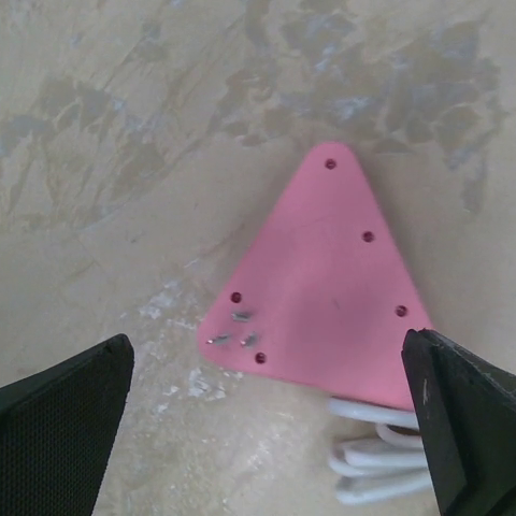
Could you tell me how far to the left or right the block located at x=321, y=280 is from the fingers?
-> Right by 1.9 centimeters.
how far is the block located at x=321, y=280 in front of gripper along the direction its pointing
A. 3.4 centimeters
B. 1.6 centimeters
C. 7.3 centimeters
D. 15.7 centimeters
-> C.
